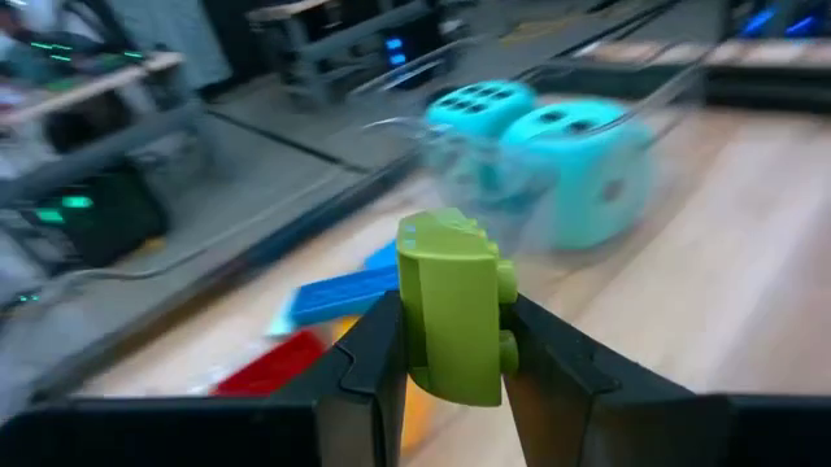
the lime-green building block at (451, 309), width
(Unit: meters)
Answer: 0.021 meters
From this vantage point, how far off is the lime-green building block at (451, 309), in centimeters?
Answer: 9.0 centimeters
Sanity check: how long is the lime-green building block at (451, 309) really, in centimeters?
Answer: 5.1 centimeters
